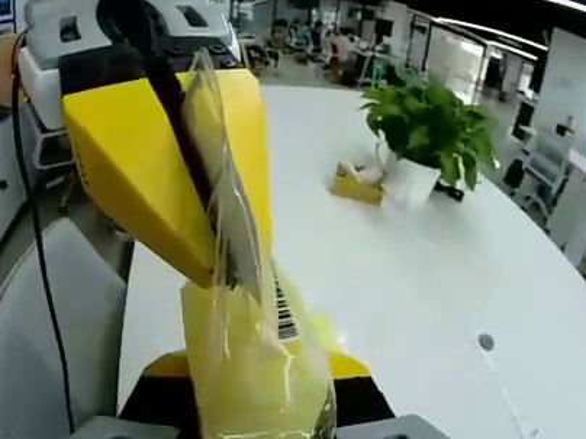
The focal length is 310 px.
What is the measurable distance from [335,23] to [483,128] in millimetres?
6113

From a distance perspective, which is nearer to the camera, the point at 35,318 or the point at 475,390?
the point at 35,318

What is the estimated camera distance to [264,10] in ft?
16.27

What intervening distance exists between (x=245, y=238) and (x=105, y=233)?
1867 millimetres

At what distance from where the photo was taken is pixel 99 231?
1564 millimetres

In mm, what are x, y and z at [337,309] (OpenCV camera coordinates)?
(75, 147, 486)

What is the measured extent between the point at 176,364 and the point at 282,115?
1253 mm

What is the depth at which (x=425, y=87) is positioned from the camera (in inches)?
24.38

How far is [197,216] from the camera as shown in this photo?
0.171 feet

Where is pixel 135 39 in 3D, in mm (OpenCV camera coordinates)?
(-46, -55, 72)

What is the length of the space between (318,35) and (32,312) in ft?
20.59

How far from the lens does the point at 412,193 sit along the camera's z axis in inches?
29.37

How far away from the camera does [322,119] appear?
126.6 centimetres

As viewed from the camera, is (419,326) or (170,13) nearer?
(170,13)

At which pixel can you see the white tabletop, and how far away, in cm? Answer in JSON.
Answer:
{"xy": [415, 291], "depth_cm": 53.8}

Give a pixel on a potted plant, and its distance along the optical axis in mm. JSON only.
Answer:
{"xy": [430, 134], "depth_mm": 626}

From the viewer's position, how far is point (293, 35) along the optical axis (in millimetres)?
5219

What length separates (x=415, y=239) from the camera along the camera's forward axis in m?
0.66

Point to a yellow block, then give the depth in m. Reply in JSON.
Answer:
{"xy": [257, 415], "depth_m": 0.053}

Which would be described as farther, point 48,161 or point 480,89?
point 480,89
